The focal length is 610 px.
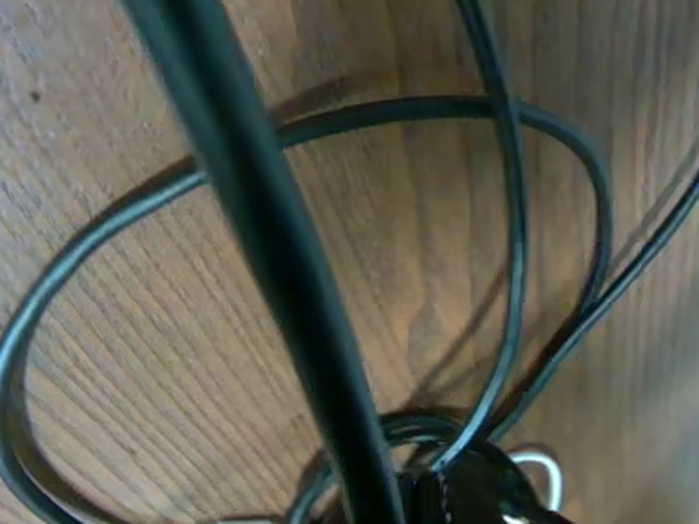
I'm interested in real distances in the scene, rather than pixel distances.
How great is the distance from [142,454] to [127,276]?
0.06m

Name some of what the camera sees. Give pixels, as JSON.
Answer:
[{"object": "thick black cable", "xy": [254, 206]}]

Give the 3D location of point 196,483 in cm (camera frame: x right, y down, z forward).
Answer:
(-4.3, 6.4, 17.6)

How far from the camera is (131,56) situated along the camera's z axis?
0.11m

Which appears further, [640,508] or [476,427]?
[640,508]

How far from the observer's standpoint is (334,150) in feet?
0.45

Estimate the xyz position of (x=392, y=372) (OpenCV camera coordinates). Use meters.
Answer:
(0.013, 0.033, 0.183)

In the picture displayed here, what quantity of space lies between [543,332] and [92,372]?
0.14 m

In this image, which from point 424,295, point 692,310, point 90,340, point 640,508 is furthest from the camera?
point 640,508

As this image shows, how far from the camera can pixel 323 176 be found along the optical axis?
0.14 metres

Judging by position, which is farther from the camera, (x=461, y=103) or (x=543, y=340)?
(x=543, y=340)

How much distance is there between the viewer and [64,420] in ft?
0.49

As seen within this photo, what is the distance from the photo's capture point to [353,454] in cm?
6.4

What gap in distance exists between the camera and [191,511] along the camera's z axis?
18.1cm

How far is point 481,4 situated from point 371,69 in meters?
0.03

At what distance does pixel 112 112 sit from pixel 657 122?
0.468 ft

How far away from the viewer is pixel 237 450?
6.89 inches

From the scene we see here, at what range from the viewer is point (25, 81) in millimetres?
109
